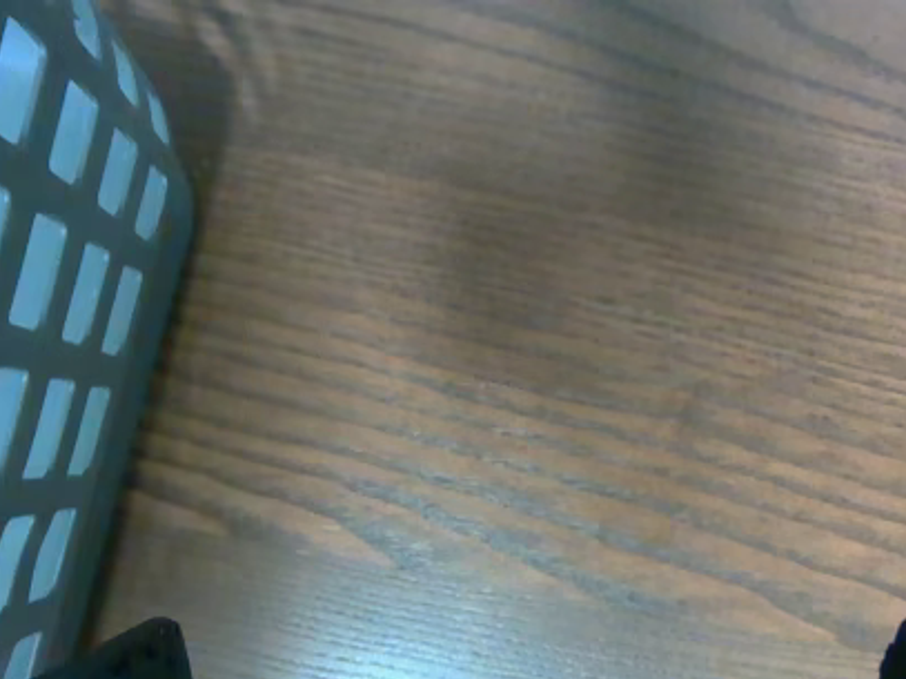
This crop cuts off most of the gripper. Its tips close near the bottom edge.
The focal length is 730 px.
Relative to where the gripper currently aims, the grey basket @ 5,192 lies 11 cm left and 5 cm up.
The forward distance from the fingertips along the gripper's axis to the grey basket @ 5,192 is 8 cm.
